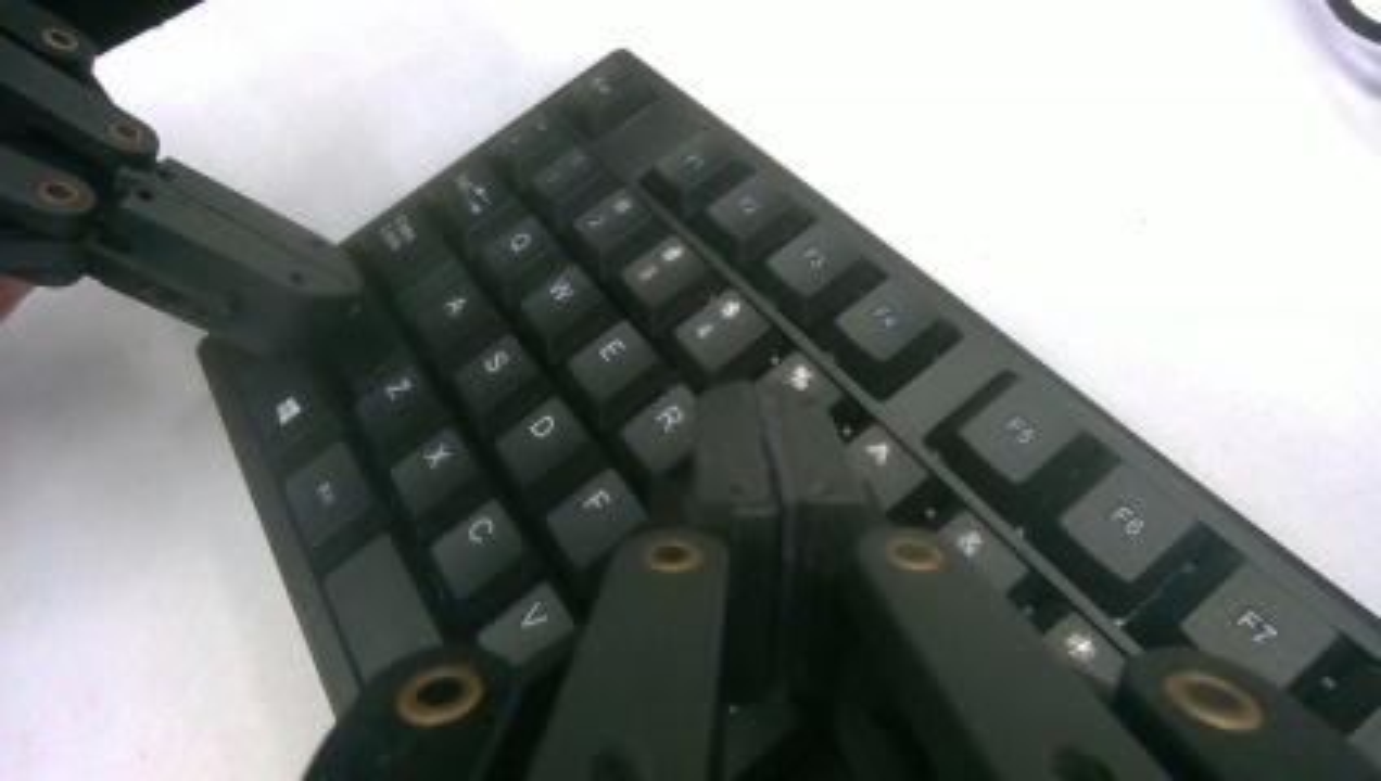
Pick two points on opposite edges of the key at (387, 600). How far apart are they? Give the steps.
Real size ≈ 1.5 cm
Edges: (340, 624), (416, 586)
Size in pixels = √((416 − 340)² + (624 − 586)²) = 85 px
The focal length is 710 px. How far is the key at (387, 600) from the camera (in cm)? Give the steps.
Distance from the camera = focal length × real size ÷ size in pixels = 710 × 1.5 ÷ 85 = 12.5 cm
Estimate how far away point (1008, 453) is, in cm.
10.7
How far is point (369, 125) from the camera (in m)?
0.216
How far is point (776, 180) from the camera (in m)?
0.146
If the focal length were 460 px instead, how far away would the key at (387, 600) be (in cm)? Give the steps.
Distance from the camera = focal length × real size ÷ size in pixels = 460 × 1.5 ÷ 85 = 8.1 cm
